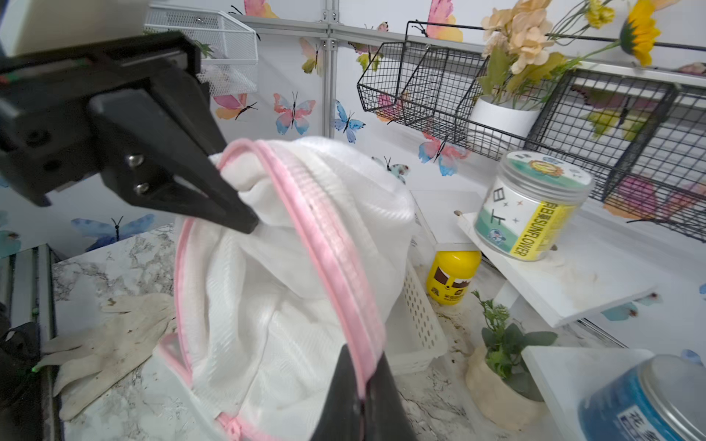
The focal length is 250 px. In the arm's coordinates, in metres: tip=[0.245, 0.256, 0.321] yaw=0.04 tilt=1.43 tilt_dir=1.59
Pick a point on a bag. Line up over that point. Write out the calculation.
Bag: pixel (322, 259)
Going straight down, the gripper lands at: (356, 359)
Offset right in the image ≈ -0.014 m
Offset up in the image ≈ 0.006 m
Image right, in the arm's axes = (cos(yaw), sin(yaw)) = (cos(0.04), sin(0.04)) = (0.999, 0.040)
Image up, in the arm's axes = (-sin(yaw), cos(yaw)) = (-0.040, 0.999)
Move = offset right · image right + offset up · image up = -0.014 · (0.999, 0.040) + 0.006 · (-0.040, 0.999) = (-0.014, 0.005) m
New position = tip + move = (0.245, 0.256) + (-0.014, 0.005) = (0.231, 0.261) m
Distance to move = √((-0.014)² + 0.005²) = 0.015 m
Already lined up (within 0.02 m)? 0.015 < 0.02, so yes
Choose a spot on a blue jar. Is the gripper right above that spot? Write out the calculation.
Blue jar: pixel (623, 415)
Going straight down, the gripper lands at: (356, 359)
Offset right in the image ≈ 0.212 m
Offset up in the image ≈ 0.026 m, after correcting for the viewing angle (in raw pixels, the point is below the landing spot)
Image right, in the arm's axes = (cos(yaw), sin(yaw)) = (cos(0.04), sin(0.04)) = (0.999, 0.040)
Image up, in the arm's axes = (-sin(yaw), cos(yaw)) = (-0.040, 0.999)
Move = offset right · image right + offset up · image up = 0.212 · (0.999, 0.040) + 0.026 · (-0.040, 0.999) = (0.211, 0.034) m
New position = tip + move = (0.245, 0.256) + (0.211, 0.034) = (0.456, 0.290) m
Distance to move = √(0.211² + 0.034²) = 0.214 m
Lined up (within 0.02 m)? 0.214 ≥ 0.02, so no
